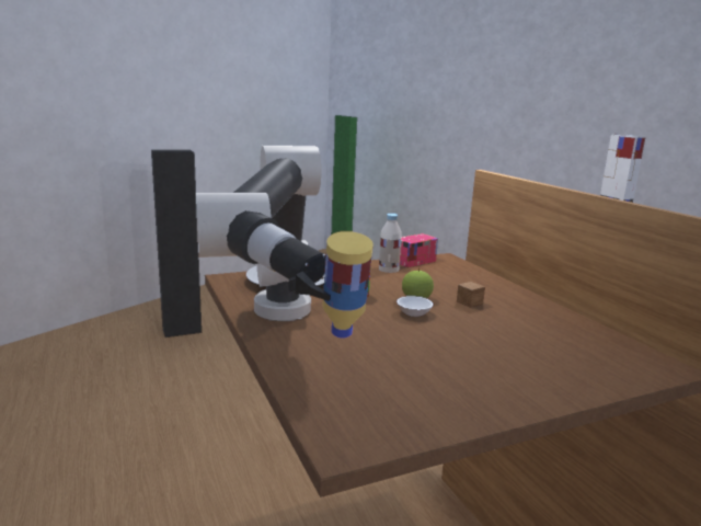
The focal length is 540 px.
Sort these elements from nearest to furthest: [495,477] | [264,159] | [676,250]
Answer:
1. [264,159]
2. [676,250]
3. [495,477]

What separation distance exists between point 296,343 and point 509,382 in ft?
1.388

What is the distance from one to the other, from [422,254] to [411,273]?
0.318m

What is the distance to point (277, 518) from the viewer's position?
6.205 feet

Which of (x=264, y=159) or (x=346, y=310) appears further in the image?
(x=264, y=159)

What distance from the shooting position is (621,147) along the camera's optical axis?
7.058ft

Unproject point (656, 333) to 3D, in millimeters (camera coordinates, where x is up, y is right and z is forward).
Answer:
(-161, 697, 1223)

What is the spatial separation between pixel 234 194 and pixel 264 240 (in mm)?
112

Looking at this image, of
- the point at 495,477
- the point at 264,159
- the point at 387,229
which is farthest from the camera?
the point at 495,477

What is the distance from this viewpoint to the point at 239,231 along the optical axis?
0.792m

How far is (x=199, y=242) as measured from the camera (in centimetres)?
80.1

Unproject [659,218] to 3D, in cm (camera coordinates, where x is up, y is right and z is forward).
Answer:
(9.9, 68.7, 119.2)

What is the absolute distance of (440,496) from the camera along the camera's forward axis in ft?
6.664

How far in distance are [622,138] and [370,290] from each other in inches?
54.48

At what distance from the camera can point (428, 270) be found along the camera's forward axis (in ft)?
5.312

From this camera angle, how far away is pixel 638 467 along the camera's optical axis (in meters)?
1.297

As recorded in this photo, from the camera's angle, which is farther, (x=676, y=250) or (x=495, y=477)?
(x=495, y=477)

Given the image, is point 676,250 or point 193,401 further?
point 193,401

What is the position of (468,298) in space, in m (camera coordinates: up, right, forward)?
(-0.089, 0.293, 1.335)

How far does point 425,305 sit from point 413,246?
14.21 inches

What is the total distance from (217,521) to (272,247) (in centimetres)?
147.9

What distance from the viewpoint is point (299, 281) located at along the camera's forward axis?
2.358 feet

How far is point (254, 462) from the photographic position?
2.173 meters
